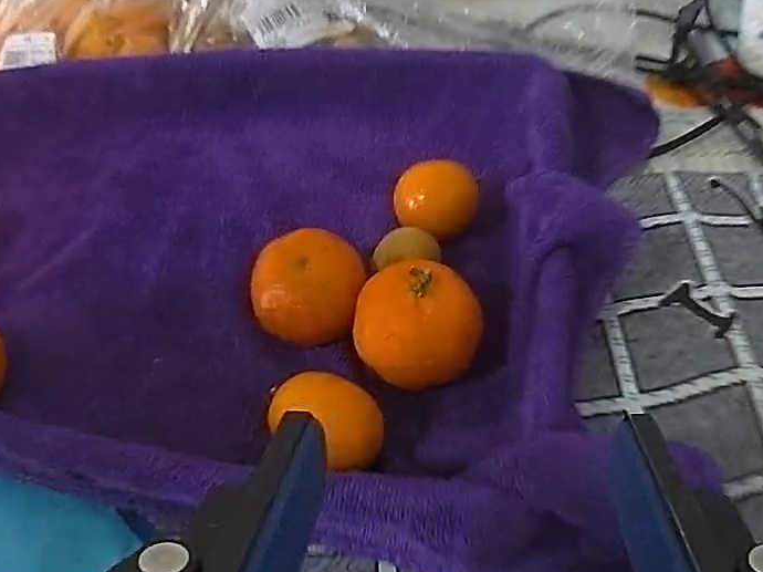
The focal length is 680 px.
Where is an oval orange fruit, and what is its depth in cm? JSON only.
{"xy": [346, 413], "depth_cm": 19.3}
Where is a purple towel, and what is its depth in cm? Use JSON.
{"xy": [132, 188], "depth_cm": 29.1}
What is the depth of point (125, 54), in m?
0.342
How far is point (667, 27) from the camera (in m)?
0.384
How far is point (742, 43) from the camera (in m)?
0.345
